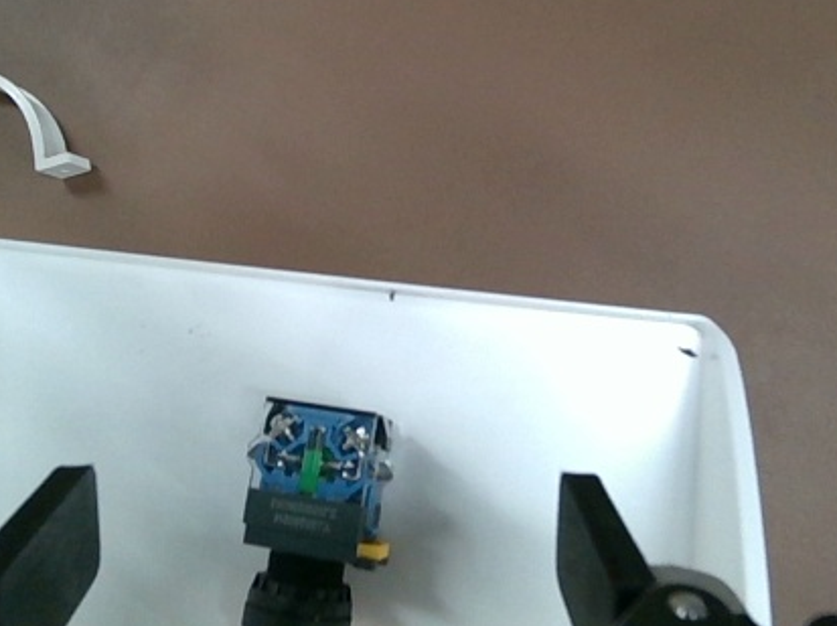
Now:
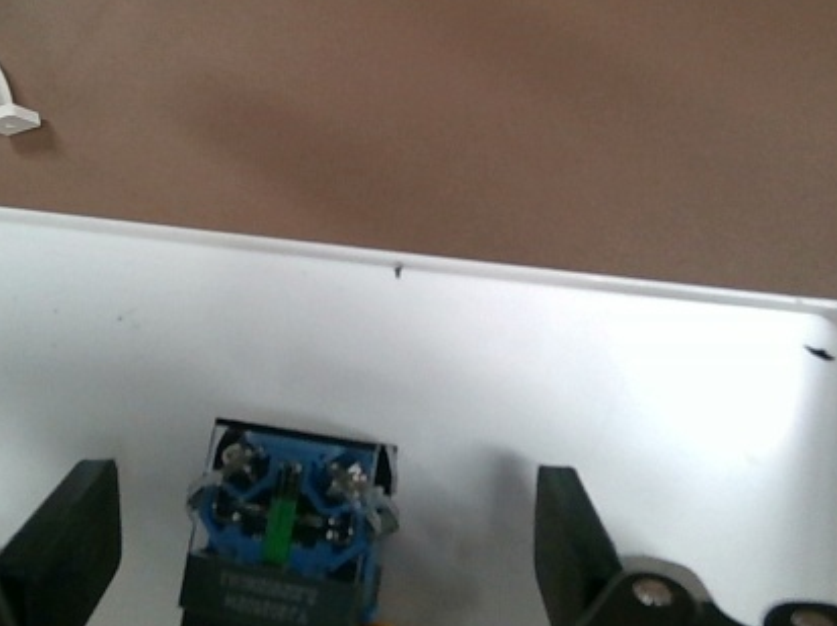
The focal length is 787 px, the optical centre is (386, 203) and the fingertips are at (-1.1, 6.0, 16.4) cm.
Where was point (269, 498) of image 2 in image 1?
[303, 450]
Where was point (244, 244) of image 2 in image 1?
[280, 276]
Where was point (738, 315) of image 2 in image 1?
[634, 326]
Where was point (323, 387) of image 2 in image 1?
[337, 383]
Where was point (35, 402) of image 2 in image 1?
[129, 394]
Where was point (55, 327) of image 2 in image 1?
[141, 339]
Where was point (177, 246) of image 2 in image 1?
[232, 278]
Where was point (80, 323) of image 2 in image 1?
[159, 336]
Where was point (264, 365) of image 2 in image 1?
[298, 363]
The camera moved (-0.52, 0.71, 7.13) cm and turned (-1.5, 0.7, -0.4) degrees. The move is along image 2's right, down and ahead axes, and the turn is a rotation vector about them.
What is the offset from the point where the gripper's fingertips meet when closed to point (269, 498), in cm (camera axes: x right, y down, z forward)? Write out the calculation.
Match in image 1: (303, 450)
Lens distortion: small
With the camera's turn undone = (303, 450) rotated by (1.5, -0.7, 0.4) degrees = (292, 427)
Shift in y = 427 − 498 = -71 px
Pixels from centre = 427 − 203 = 224 px
Depth = (focal length × move down − pixels from centre × move ahead) ÷ shift = (787 × 0.71 − 224 × 7.13) ÷ (-71) = (558.77 − 1597.12) ÷ (-71) = -1038.35 ÷ (-71) = 14.6 cm
Right of the camera = (x − centre x) × depth ÷ focal length = (269 − 386) × 14.6 ÷ 787 = -2.2 cm
Down from the camera = (y − centre y) × depth ÷ focal length = (498 − 203) × 14.6 ÷ 787 = 5.5 cm
From the fingertips = (right, down, depth) − fingertips = (-2.2, 5.5, 14.6) − (-1.1, 6.0, 16.4) = (-1.1, -0.5, -1.8) cm
Between the fingers? yes
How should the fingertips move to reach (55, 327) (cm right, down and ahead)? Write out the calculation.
Match in image 1: (141, 339)
Lens distortion: small
With the camera's turn undone = (141, 339) rotated by (1.5, -0.7, 0.4) degrees = (131, 317)
Shift in x = 131 − 55 = 76 px
Pixels from centre = 131 − 386 = -255 px
Depth = (focal length × move right − pixels from centre × move ahead) ÷ shift = (787 × (-0.52) − (-255) × 7.13) ÷ 76 = (-409.24 − (-1818.15)) ÷ 76 = 1408.91 ÷ 76 = 18.5 cm
Right of the camera = (x − centre x) × depth ÷ focal length = (55 − 386) × 18.5 ÷ 787 = -7.8 cm
Down from the camera = (y − centre y) × depth ÷ focal length = (327 − 203) × 18.5 ÷ 787 = 2.9 cm
From the fingertips = (right, down, depth) − fingertips = (-7.8, 2.9, 18.5) − (-1.1, 6.0, 16.4) = (-6.7, -3.1, 2.1) cm
Between the fingers? no
